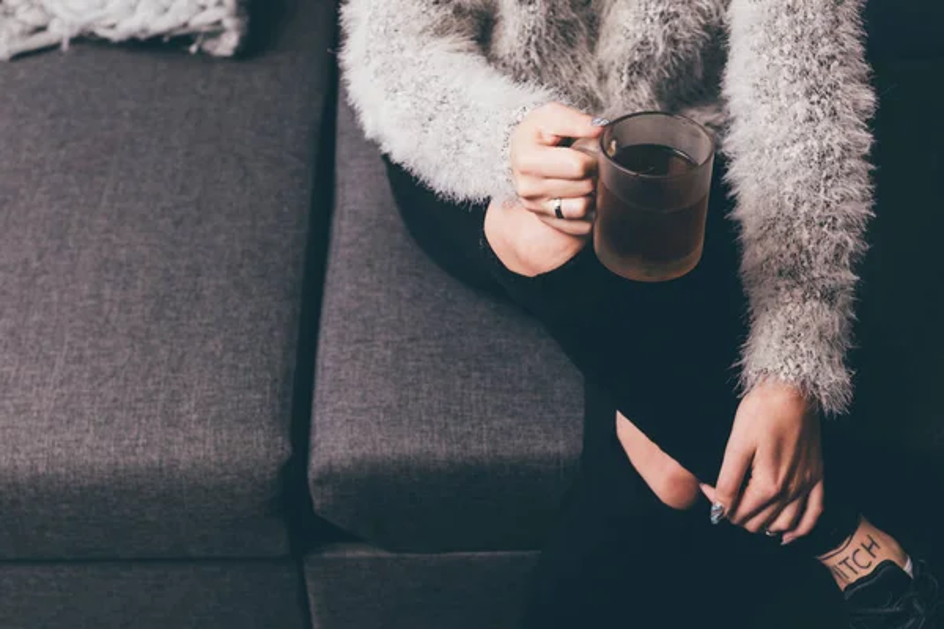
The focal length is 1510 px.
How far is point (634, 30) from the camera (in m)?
1.16
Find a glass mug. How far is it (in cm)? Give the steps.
Pixel: (652, 195)
Edges: (644, 280), (660, 112)
Span in pixels = √((660 - 644)² + (280 - 112)²) = 169 px
Real span ≈ 11.0 cm
Depth = focal length · real span / span in pixels = 1510 · 11.0 / 169 = 98.3 cm
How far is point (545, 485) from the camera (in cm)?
118.6
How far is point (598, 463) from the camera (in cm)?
113.1
